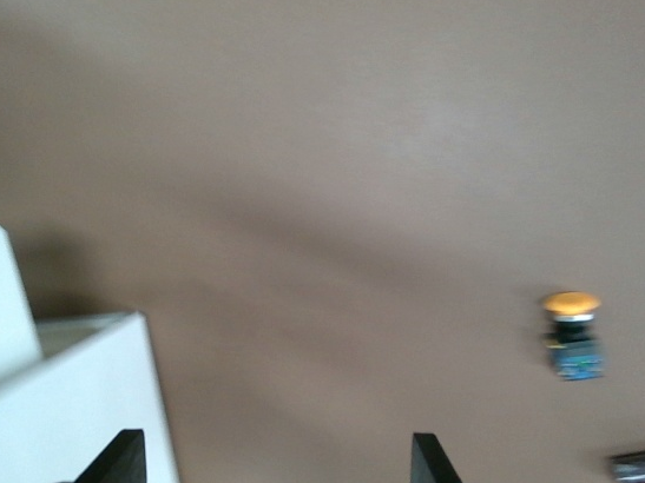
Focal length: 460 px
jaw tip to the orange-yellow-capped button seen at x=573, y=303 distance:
36 cm
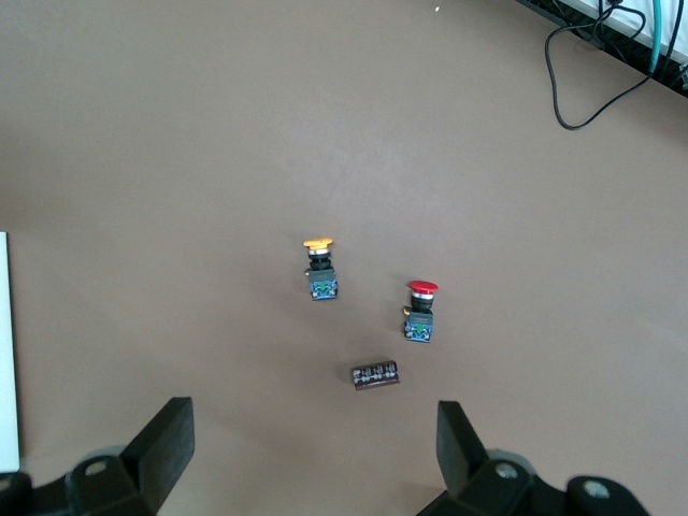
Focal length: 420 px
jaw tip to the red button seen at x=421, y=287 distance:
41 cm
